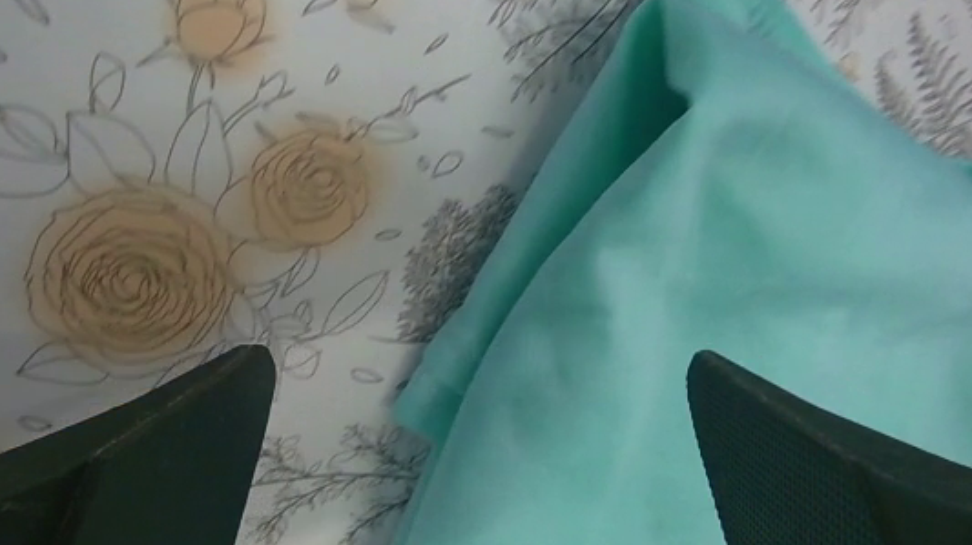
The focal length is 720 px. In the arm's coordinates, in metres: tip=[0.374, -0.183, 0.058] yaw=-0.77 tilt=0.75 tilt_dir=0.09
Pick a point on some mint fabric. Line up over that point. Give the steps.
Mint fabric: at (724, 203)
Where the gripper would land: (400, 307)
Error right in the picture ≈ 0.073 m
Error up in the picture ≈ 0.025 m
Picture right, in the arm's axes = (cos(yaw), sin(yaw)) = (cos(-0.77), sin(-0.77)) = (0.718, -0.696)
Picture up, in the arm's axes = (-sin(yaw), cos(yaw)) = (0.696, 0.718)
Move = error right × picture right + error up × picture up = 0.073 × (0.718, -0.696) + 0.025 × (0.696, 0.718) = (0.070, -0.033) m
Target = tip + move = (0.374, -0.183) + (0.070, -0.033) = (0.444, -0.216) m
Length of the move = √(0.070² + (-0.033)²) = 0.077 m
Lined up before the move (within 0.02 m)? 0.077 ≥ 0.02, so no
